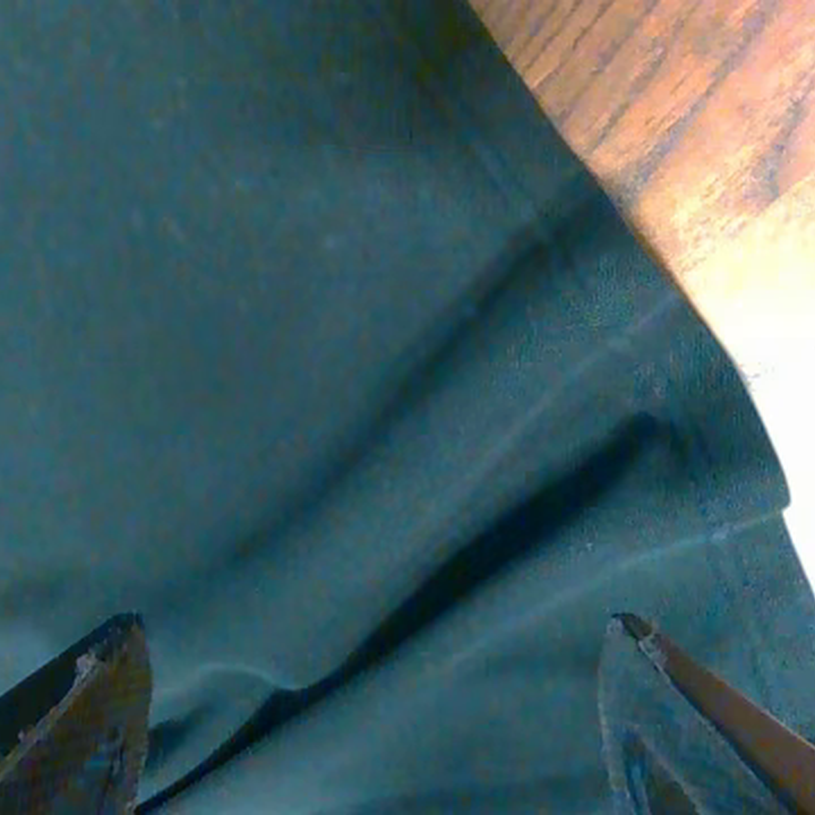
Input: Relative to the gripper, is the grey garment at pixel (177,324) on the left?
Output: yep
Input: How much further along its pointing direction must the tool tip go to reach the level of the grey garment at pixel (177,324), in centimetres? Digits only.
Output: 13.9
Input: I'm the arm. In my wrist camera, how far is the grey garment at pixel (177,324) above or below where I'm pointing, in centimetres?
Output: up 0.1
